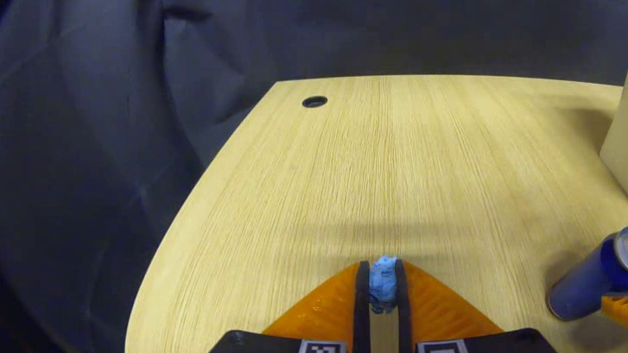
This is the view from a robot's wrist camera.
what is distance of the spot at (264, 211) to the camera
approx. 37.3 centimetres
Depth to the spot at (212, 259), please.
approx. 32.8 centimetres
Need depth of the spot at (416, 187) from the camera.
approx. 35.0 centimetres
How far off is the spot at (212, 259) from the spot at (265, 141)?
approx. 25.7 centimetres
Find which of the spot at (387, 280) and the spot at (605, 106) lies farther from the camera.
the spot at (605, 106)
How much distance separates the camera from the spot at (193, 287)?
approx. 29.8 centimetres
